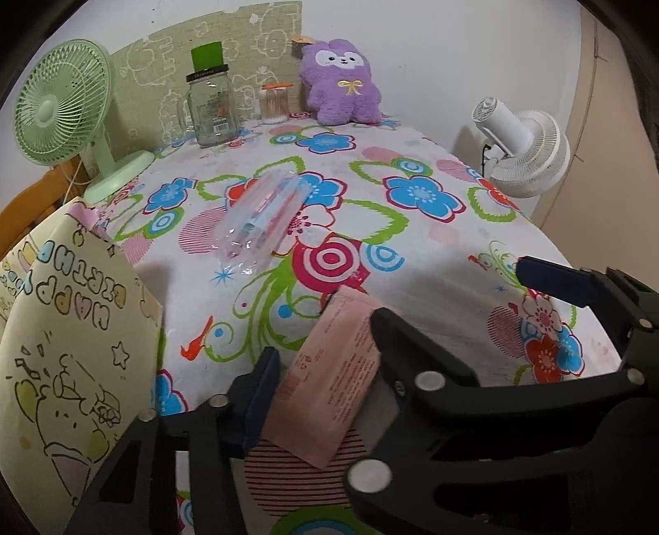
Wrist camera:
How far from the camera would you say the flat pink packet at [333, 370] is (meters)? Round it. 0.12 m
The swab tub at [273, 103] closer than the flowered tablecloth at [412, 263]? Nope
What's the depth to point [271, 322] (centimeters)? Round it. 14 cm
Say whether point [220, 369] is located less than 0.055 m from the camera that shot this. Nope
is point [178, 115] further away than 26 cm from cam Yep
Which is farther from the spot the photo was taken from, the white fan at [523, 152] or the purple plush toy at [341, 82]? The white fan
